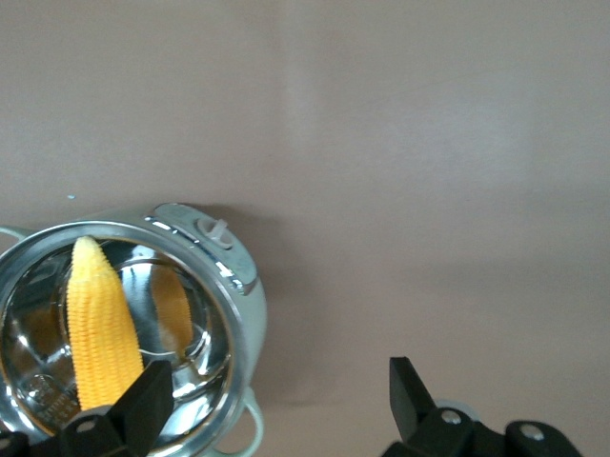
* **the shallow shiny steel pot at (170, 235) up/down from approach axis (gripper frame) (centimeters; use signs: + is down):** -4.0
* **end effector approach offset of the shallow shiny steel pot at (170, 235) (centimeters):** 13.7
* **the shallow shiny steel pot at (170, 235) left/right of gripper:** left
